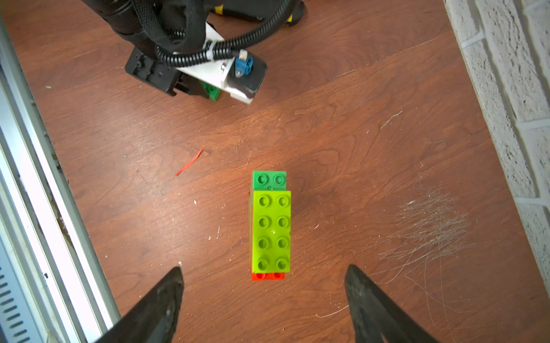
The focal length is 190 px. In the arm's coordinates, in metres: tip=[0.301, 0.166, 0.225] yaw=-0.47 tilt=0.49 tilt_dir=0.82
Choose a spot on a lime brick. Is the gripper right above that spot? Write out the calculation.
Lime brick: at (270, 239)
Going straight down, the gripper lands at: (255, 234)
Gap right in the picture ~ 0.012 m
Gap up in the picture ~ -0.004 m
Picture right, in the arm's axes = (cos(yaw), sin(yaw)) = (cos(-0.47), sin(-0.47)) = (0.892, -0.453)
Picture up, in the arm's axes = (-sin(yaw), cos(yaw)) = (0.453, 0.892)
Move = gap right * picture right + gap up * picture up = 0.012 * (0.892, -0.453) + (-0.004) * (0.453, 0.892) = (0.009, -0.009) m
Target = tip + move = (0.301, 0.166) + (0.009, -0.009) = (0.310, 0.157) m
Distance to move = sqrt(0.009**2 + (-0.009)**2) = 0.013 m
Lined up (within 0.02 m)? 0.013 < 0.02, so yes
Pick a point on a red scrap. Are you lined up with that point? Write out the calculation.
Red scrap: at (195, 157)
Going straight down, the gripper lands at: (255, 234)
Gap right in the picture ~ -0.080 m
Gap up in the picture ~ 0.066 m
Picture right, in the arm's axes = (cos(yaw), sin(yaw)) = (cos(-0.47), sin(-0.47)) = (0.892, -0.453)
Picture up, in the arm's axes = (-sin(yaw), cos(yaw)) = (0.453, 0.892)
Move = gap right * picture right + gap up * picture up = -0.080 * (0.892, -0.453) + 0.066 * (0.453, 0.892) = (-0.041, 0.095) m
Target = tip + move = (0.301, 0.166) + (-0.041, 0.095) = (0.260, 0.261) m
Distance to move = sqrt((-0.041)**2 + 0.095**2) = 0.103 m
Lined up (within 0.02 m)? 0.103 >= 0.02, so no
